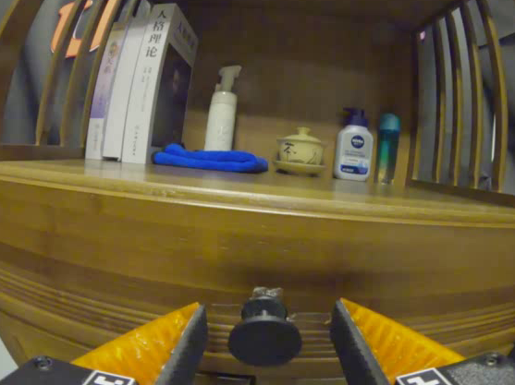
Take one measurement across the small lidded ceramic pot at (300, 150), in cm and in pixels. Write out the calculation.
Actual size ≈ 6.8 cm
Opposite edges: (277, 148), (323, 152)
Size in the image = √((323 − 277)² + (152 − 148)²) = 46 px
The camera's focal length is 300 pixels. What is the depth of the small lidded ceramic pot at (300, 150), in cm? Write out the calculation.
Distance from the camera = focal length × actual size / size in the image = 300 × 6.8 / 46 = 44.3 cm
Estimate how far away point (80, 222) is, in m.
0.155
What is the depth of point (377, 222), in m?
0.163
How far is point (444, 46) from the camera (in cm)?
37.9
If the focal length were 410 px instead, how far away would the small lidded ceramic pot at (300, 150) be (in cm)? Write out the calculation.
Distance from the camera = focal length × actual size / size in the image = 410 × 6.8 / 46 = 60.6 cm
